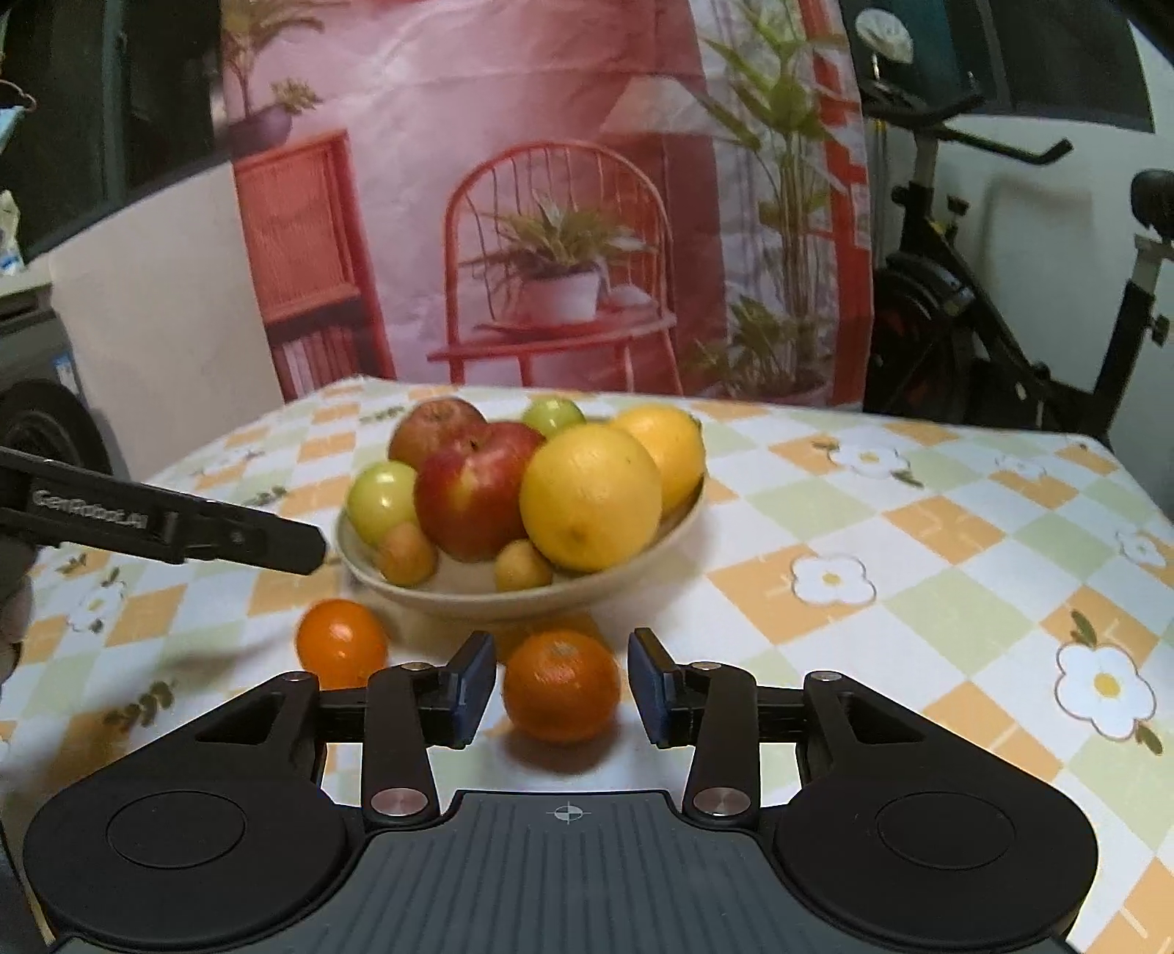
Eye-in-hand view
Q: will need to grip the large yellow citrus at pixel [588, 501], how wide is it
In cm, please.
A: 5.2 centimeters.
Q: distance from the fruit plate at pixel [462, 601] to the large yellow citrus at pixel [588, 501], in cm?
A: 6.1 centimeters.
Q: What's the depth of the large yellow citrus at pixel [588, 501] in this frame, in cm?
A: 19.1 centimeters.
